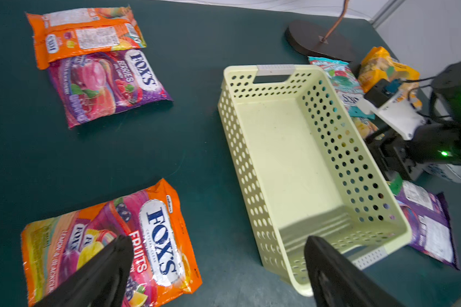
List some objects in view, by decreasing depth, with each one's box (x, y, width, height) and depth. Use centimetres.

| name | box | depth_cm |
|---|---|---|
| yellow candy bag | [358, 47, 64, 63] | 46.6 |
| teal candy bag | [308, 57, 67, 62] | 44.5 |
| cream plastic basket | [218, 65, 193, 231] | 34.2 |
| orange candy bag | [26, 7, 120, 62] | 29.8 |
| purple candy bag | [48, 49, 124, 79] | 27.8 |

